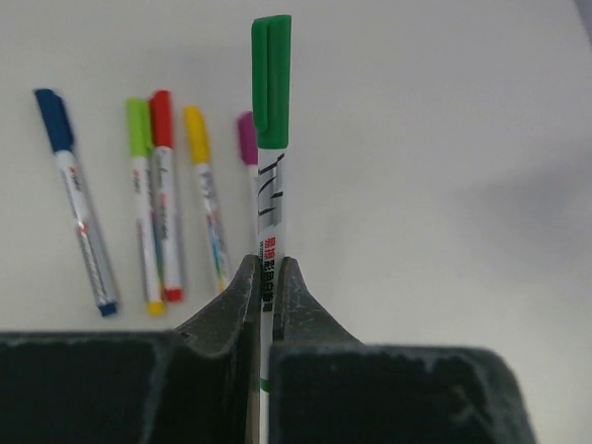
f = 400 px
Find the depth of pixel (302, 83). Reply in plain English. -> From where the picture was taken, pixel (302, 83) is about 0.325 m away.
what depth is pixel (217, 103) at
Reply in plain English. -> The depth of pixel (217, 103) is 0.290 m.
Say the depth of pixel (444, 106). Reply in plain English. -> Pixel (444, 106) appears at a camera distance of 0.388 m.
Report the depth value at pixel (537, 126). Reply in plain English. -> The camera's distance to pixel (537, 126) comes out to 0.442 m.
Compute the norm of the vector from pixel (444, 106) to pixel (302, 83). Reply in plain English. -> As the crow flies, pixel (444, 106) to pixel (302, 83) is 0.154 m.
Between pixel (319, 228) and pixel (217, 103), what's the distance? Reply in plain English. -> The distance separating pixel (319, 228) and pixel (217, 103) is roughly 0.119 m.
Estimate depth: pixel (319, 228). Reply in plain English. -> The estimated depth of pixel (319, 228) from the camera is 0.299 m.
